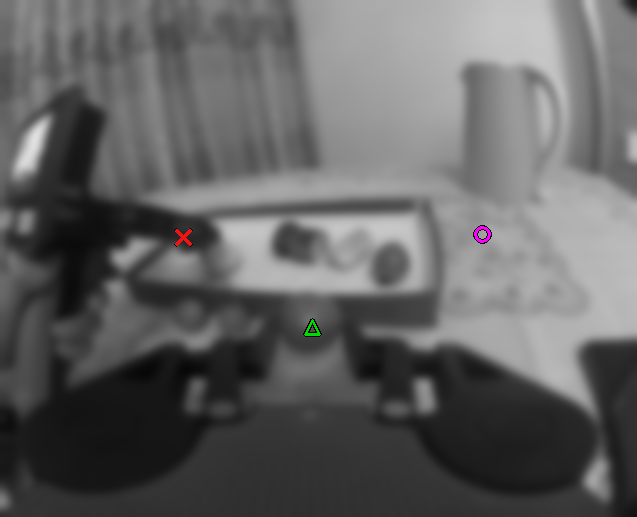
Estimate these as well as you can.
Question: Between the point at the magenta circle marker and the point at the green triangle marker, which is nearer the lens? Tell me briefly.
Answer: Closer: the point at the green triangle marker

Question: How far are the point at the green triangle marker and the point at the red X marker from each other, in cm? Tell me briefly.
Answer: I get 10.2 cm.

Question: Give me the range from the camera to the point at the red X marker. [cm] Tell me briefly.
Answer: Its depth is about 17.8 cm.

